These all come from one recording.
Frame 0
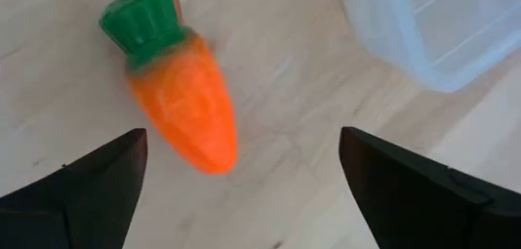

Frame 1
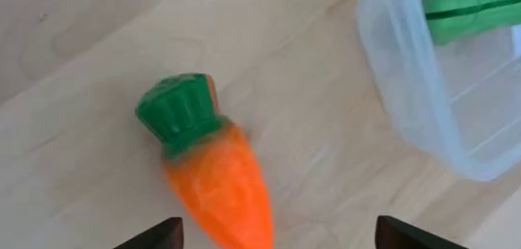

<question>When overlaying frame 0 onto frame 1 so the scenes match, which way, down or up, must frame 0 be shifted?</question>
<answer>down</answer>
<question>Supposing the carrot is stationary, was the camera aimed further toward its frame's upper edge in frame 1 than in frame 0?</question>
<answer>yes</answer>
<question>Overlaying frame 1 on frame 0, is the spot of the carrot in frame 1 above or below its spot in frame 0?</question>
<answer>below</answer>
